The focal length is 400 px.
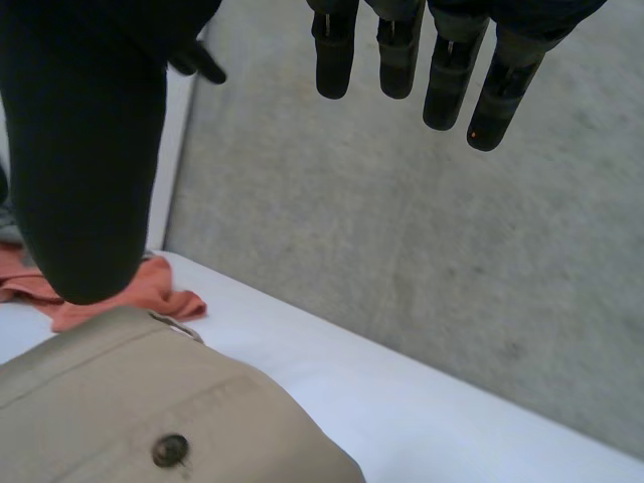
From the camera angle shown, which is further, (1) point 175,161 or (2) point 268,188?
(1) point 175,161

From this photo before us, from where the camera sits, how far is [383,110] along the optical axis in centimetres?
67.0

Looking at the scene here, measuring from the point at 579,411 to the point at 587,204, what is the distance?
27.2 centimetres

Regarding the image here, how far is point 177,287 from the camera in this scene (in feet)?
2.29

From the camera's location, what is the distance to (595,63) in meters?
0.51

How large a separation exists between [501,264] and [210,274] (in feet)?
1.85

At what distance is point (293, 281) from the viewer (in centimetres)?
76.6

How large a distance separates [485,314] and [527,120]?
283mm

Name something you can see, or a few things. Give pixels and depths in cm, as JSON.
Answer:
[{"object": "orange cloth", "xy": [152, 292], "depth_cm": 50.2}]

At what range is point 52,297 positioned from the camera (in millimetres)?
488

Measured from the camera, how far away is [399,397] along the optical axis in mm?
487

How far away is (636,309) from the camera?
48.6 cm

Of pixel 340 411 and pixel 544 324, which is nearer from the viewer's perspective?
pixel 340 411

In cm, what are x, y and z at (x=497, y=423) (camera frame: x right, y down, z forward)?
(22.0, 22.7, 48.2)

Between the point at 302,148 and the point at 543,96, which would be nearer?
the point at 543,96

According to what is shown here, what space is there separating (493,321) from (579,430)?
16.9 cm

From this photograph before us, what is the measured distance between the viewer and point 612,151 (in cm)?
50.0

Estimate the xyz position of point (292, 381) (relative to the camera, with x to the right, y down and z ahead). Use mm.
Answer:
(-31, 167, 460)
